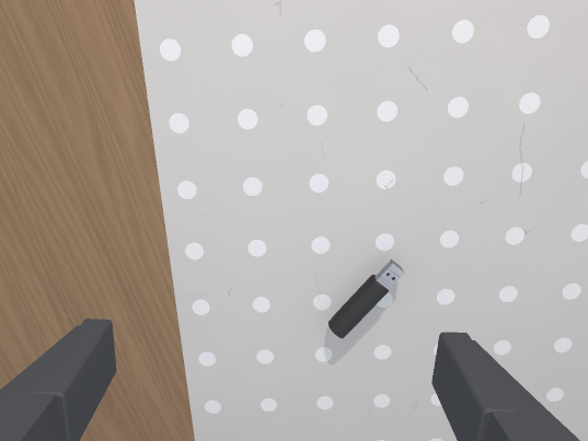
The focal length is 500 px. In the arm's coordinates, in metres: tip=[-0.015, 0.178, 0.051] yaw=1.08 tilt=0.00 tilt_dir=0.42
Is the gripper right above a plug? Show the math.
Plug: pixel (365, 299)
Going straight down, the gripper lands at: (278, 214)
Offset right in the image ≈ 0.044 m
Offset up in the image ≈ -0.039 m
Image right, in the arm's axes = (cos(yaw), sin(yaw)) = (cos(1.08), sin(1.08)) = (0.471, 0.882)
Image up, in the arm's axes = (-sin(yaw), cos(yaw)) = (-0.882, 0.471)
Move = offset right × image right + offset up × image up = 0.044 × (0.471, 0.882) + (-0.039) × (-0.882, 0.471) = (0.055, 0.020) m
New position = tip + move = (-0.015, 0.178) + (0.055, 0.020) = (0.040, 0.198) m
Distance to move = √(0.055² + 0.020²) = 0.059 m
Lined up (within 0.02 m)? 0.059 ≥ 0.02, so no
